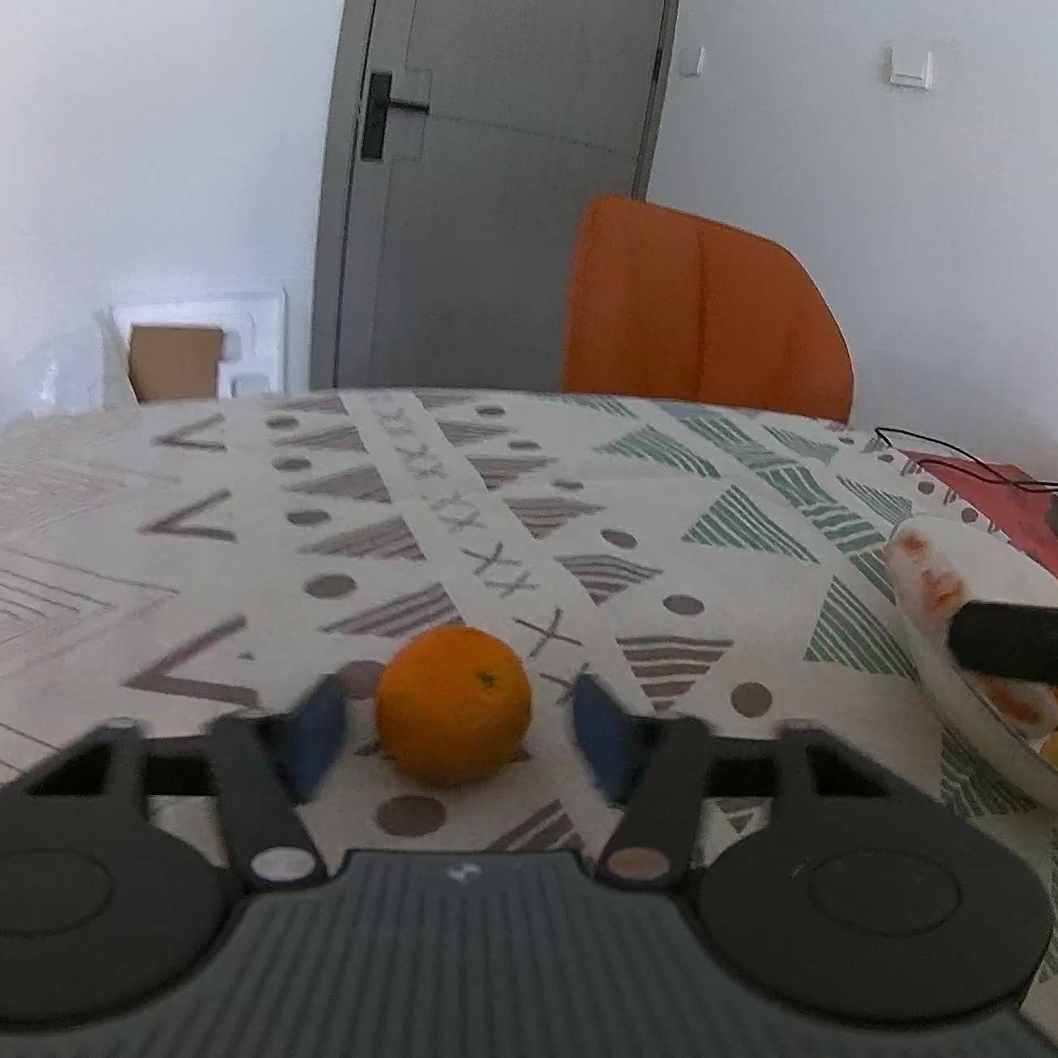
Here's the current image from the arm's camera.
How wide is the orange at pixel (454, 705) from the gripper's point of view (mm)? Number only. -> 40
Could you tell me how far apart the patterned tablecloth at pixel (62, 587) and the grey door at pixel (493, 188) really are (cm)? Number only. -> 150.7
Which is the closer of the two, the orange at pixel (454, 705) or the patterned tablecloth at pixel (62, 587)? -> orange
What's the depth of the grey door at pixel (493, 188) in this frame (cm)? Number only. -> 135.7
